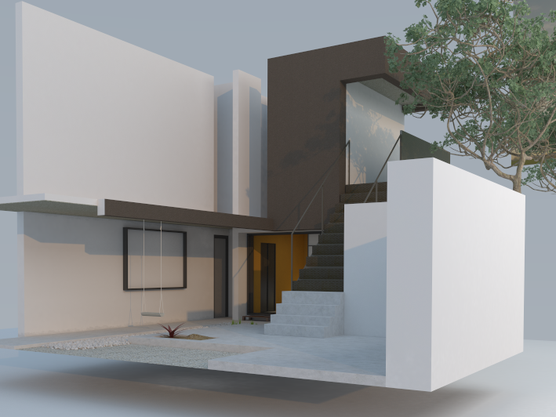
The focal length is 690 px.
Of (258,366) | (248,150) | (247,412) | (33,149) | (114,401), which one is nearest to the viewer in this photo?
(258,366)

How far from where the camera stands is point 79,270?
509 inches

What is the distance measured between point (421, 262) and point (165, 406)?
4214 mm

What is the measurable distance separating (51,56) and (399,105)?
856 centimetres

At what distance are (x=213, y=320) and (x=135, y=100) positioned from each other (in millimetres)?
5200

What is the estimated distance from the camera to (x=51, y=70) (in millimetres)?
12682

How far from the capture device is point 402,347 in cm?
711

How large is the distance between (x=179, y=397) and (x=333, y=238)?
193 inches

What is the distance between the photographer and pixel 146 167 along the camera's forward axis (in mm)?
14722

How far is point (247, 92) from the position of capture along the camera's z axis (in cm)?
1672

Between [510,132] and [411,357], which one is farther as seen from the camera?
[510,132]

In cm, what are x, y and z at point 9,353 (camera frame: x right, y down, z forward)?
(-593, 319, 1479)

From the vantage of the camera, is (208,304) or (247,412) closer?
(247,412)

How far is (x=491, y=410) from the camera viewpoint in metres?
9.14

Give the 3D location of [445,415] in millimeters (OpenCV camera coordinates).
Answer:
(2159, 2654, 8753)

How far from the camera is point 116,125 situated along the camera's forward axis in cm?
1403

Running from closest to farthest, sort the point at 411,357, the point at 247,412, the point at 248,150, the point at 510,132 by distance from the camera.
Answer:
1. the point at 411,357
2. the point at 247,412
3. the point at 510,132
4. the point at 248,150

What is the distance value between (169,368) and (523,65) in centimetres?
815

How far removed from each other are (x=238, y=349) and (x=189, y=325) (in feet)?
14.4

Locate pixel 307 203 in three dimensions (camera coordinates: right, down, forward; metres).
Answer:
(0.63, -0.10, 14.86)

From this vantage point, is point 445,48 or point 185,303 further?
point 185,303

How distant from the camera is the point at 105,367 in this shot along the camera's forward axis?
1285 cm

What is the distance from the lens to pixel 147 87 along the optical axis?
1489cm
